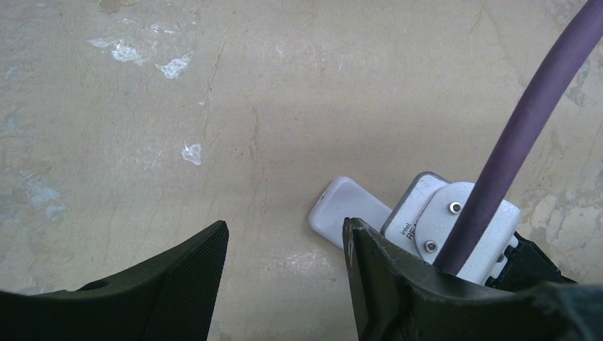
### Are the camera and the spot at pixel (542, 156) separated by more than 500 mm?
No

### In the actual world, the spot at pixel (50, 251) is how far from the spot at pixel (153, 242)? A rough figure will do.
7 cm

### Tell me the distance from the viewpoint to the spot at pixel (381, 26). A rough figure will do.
28 cm

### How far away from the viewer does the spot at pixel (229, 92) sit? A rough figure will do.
25 cm

